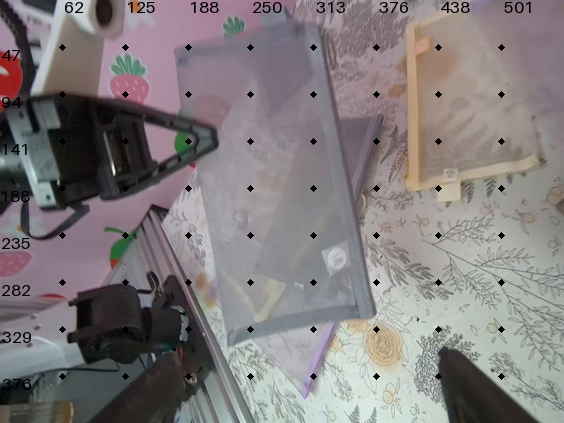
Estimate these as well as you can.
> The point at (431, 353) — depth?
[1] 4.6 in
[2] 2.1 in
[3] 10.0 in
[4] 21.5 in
3
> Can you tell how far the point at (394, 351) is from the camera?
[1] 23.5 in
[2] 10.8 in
2
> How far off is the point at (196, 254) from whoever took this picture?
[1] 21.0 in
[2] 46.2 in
1
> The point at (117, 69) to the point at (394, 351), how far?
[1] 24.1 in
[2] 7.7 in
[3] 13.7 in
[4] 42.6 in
1
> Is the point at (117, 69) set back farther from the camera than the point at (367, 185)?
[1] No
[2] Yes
2
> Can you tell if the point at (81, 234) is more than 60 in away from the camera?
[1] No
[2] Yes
1
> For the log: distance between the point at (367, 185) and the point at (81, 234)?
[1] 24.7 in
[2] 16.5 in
1
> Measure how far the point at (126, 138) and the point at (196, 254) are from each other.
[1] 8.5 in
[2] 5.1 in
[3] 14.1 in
3
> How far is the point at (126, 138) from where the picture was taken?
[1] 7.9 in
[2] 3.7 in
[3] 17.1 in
1
